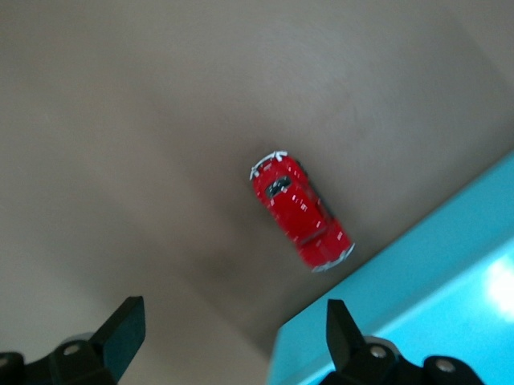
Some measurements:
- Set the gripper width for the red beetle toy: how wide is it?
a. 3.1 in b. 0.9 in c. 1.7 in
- c
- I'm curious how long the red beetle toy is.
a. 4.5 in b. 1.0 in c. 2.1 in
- a
